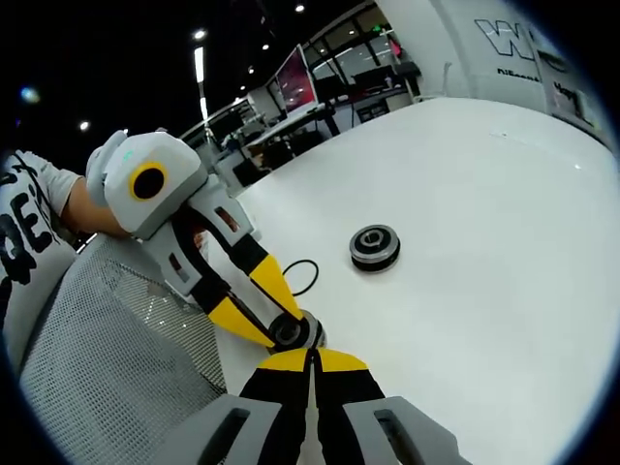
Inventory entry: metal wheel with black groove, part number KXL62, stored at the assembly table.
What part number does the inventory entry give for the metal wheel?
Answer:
The part number given for the metal wheel is KXL62.
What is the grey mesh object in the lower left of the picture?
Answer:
Part of a mesh chair
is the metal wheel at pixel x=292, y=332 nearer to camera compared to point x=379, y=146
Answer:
yes
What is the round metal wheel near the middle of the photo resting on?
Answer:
A white tabletop
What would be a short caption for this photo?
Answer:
Grippers handling metal wheels on a white table
